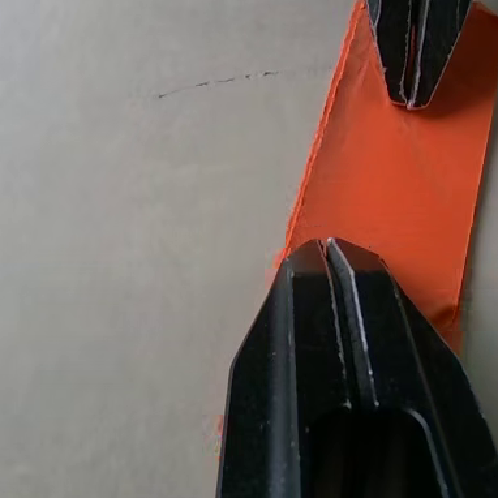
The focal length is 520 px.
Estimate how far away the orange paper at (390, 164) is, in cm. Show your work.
Actual size ≈ 3.7 cm
Edge pixels: (311, 153), (480, 178)
Size in pixels = √((480 − 311)² + (178 − 153)²) = 171 px
Distance from the camera = focal length × actual size ÷ size in pixels = 520 × 3.7 ÷ 171 = 11.3 cm
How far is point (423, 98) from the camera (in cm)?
11.2
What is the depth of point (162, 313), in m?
0.103
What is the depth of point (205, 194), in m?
0.114
